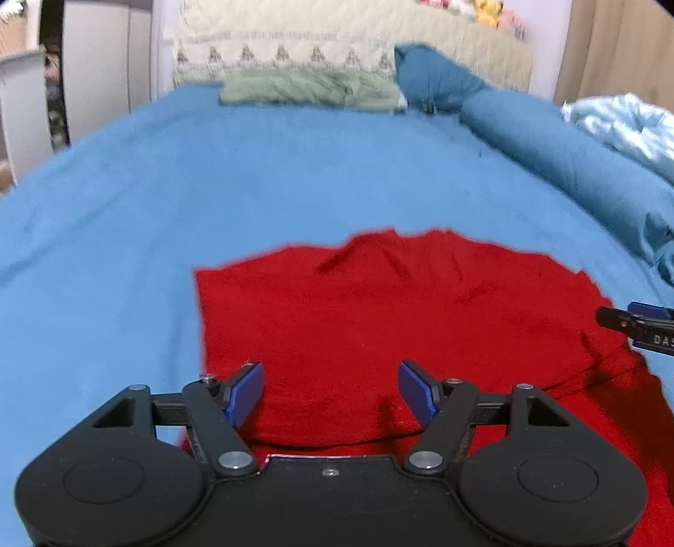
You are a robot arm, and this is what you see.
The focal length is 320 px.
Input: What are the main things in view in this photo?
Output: A red cloth lies on a bed with a blue sheet, with a green pillow-like item, blue bedding, a cream headboard and some small toys behind it, and black gripper parts in front.
Input: In terms of distance from the camera, by what margin does the point at x=434, y=77 exceed the red garment at x=378, y=323? In millimeters, please.
Output: 925 millimetres
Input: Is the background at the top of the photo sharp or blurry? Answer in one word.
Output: Blurry
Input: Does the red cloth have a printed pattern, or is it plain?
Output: The red cloth looks plain, with no printed pattern.
Input: depth from camera for the green pillow at x=308, y=87
In millimeters, please.
Output: 946 millimetres
